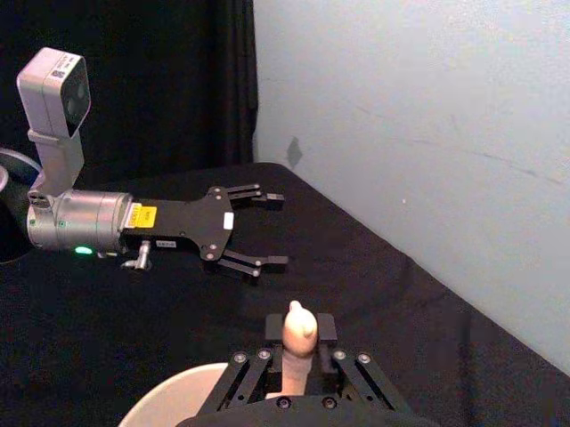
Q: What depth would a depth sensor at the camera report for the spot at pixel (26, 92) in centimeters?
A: Depth: 19.7 centimeters.
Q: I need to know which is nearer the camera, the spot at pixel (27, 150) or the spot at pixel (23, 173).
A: The closer one is the spot at pixel (23, 173).
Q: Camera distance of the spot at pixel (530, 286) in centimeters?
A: It's roughly 36.7 centimeters from the lens.
